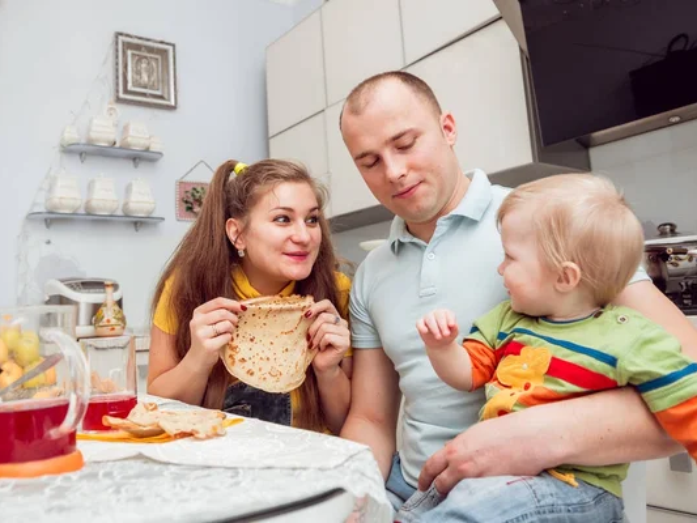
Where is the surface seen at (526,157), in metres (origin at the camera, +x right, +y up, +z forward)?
(0.68, 0.40, 2.30)

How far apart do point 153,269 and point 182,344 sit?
2.03 metres

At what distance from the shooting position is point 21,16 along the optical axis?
3107 millimetres

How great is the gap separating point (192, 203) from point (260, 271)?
2143mm

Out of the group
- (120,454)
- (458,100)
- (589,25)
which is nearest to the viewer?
(120,454)

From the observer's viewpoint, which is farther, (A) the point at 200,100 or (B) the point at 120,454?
(A) the point at 200,100

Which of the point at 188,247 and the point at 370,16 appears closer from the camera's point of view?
the point at 188,247

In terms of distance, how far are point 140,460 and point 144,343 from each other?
2.01 metres

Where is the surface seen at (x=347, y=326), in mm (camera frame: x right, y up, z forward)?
(-3, -148, 1365)

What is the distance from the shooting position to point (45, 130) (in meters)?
3.14

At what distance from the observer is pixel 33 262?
3.05m

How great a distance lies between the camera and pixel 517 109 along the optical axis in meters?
2.33

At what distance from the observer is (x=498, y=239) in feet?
4.06

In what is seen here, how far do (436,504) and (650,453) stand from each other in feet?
1.13

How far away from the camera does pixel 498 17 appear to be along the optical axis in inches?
93.6

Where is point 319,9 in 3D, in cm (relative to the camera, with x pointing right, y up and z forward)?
(-16, 143, 338)

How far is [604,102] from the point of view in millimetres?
2089

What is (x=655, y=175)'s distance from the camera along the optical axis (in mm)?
2262

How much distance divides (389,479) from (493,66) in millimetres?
1761

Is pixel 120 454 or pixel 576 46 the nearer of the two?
pixel 120 454

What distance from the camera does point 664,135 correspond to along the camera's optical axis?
2237 millimetres

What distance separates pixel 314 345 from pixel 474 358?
1.21 feet

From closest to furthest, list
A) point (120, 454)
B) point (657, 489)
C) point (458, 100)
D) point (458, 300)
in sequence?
1. point (120, 454)
2. point (458, 300)
3. point (657, 489)
4. point (458, 100)
